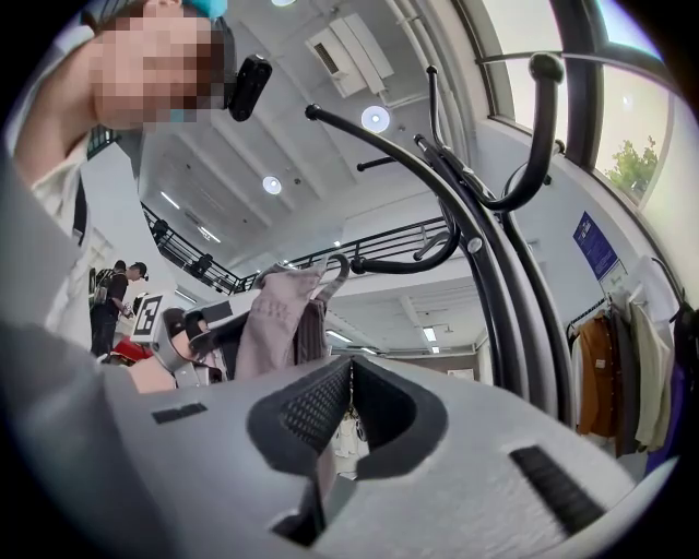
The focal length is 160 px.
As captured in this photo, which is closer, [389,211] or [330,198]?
[389,211]

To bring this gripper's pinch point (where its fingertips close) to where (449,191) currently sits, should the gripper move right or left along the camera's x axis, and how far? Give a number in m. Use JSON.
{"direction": "right", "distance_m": 0.098}

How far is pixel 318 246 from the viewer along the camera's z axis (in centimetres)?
539.9

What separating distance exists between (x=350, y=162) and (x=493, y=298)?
16.151 ft

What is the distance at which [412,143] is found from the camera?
3073 millimetres

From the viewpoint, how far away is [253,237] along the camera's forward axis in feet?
21.967

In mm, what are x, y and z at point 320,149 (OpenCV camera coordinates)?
(-816, -3429, 3869)

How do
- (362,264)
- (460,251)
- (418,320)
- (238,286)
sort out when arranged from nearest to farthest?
(362,264)
(460,251)
(418,320)
(238,286)

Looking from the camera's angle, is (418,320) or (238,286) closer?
(418,320)

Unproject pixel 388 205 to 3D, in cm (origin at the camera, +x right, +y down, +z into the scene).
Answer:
(91.3, -162.5, 373.5)

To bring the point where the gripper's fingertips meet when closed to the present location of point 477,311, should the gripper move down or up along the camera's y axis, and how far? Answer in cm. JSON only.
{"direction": "down", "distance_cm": 75.6}

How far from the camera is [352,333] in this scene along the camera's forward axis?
177.81 inches

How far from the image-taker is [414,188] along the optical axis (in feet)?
11.308

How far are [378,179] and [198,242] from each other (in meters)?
10.000

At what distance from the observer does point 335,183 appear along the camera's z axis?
4.711m

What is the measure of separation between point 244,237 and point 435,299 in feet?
25.792

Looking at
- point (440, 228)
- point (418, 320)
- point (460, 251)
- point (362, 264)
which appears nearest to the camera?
point (362, 264)

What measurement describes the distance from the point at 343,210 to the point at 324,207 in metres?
0.838

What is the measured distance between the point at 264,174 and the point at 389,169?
3886mm

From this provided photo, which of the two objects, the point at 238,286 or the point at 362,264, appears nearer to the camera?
the point at 362,264

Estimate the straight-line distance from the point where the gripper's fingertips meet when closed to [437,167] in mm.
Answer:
275

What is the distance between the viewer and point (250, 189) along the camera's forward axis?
497.0 cm

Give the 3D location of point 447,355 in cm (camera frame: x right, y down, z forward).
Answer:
(343.3, 290.7, 498.6)

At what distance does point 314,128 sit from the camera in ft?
11.140

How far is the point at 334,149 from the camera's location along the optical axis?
3828mm

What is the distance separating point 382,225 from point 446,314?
2.336 meters

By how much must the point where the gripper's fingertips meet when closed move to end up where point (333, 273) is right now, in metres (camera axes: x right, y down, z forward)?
(-0.275, -0.052, 2.680)
